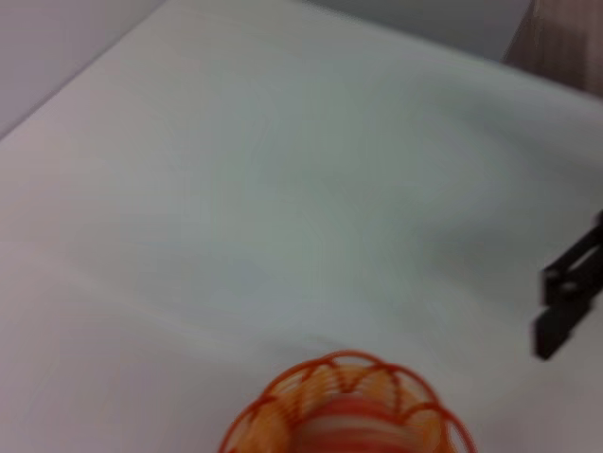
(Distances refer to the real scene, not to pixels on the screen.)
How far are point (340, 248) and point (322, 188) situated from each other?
0.058 metres

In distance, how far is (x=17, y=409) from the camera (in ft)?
0.956

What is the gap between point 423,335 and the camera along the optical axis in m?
0.359

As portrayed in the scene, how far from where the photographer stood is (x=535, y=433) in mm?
328

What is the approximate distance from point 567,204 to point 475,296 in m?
0.136

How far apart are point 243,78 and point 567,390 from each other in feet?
1.133

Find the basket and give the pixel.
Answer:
[274,402]

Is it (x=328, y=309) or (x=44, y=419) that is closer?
(x=44, y=419)

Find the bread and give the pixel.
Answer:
[349,430]

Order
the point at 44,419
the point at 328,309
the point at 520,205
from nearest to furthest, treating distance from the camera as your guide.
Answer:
the point at 44,419
the point at 328,309
the point at 520,205

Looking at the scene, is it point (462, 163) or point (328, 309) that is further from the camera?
point (462, 163)

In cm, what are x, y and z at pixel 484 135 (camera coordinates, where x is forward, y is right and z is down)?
(50.1, 15.7, -7.8)

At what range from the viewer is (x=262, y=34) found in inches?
21.74

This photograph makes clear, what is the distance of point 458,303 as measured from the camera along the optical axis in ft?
1.244

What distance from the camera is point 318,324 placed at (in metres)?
0.352

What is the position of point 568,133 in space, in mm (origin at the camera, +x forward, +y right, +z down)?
(524, 238, -83)

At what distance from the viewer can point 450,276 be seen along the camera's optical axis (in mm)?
393

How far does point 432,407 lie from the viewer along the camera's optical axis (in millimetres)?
314

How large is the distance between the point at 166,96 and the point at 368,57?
0.201 m
